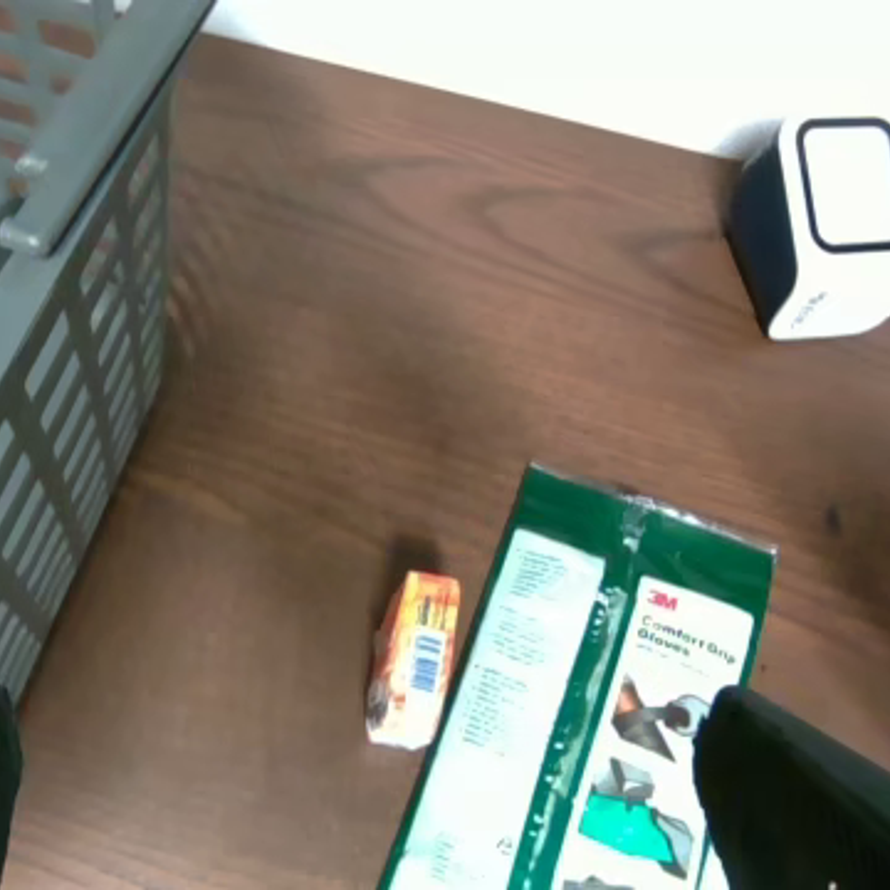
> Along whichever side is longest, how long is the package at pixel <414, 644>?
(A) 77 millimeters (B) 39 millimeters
A
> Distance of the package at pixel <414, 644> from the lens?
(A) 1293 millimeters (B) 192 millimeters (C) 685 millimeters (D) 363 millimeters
D
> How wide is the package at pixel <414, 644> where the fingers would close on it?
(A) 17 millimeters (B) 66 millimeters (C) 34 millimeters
C
